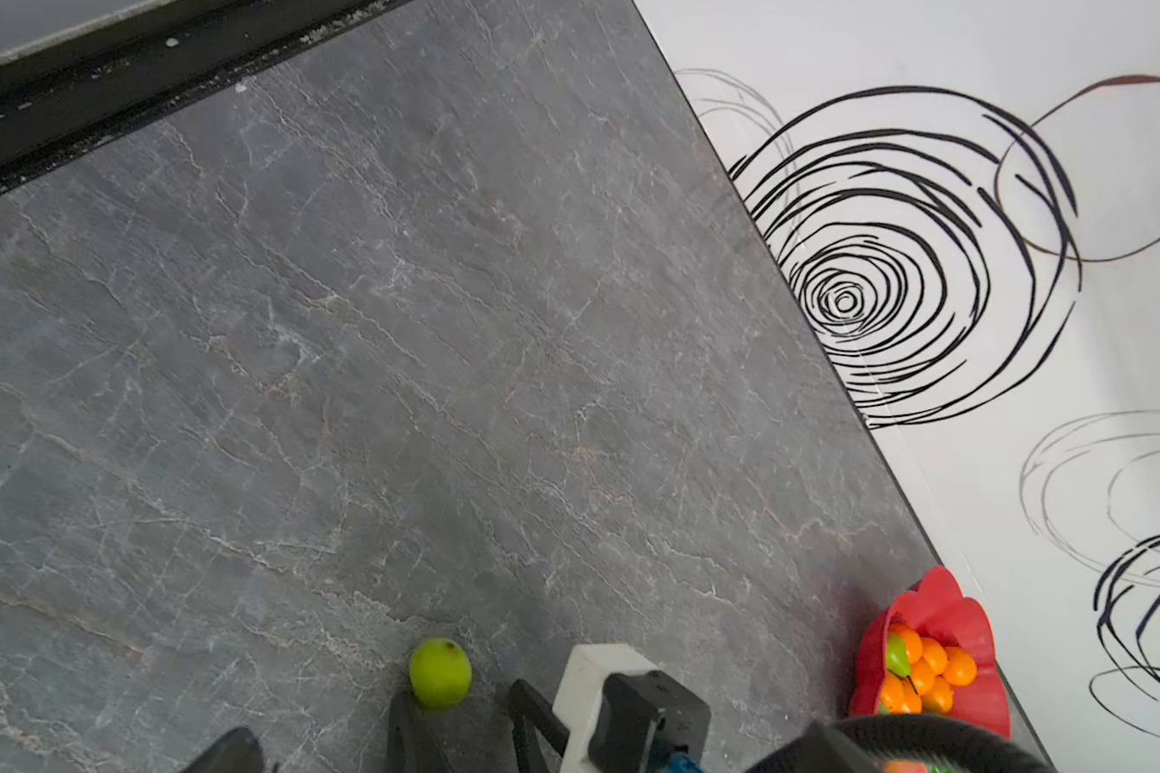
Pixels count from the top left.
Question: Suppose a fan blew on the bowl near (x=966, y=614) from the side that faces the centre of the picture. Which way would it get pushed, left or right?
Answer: Right.

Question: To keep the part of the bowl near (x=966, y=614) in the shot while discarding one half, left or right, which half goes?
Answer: Left.

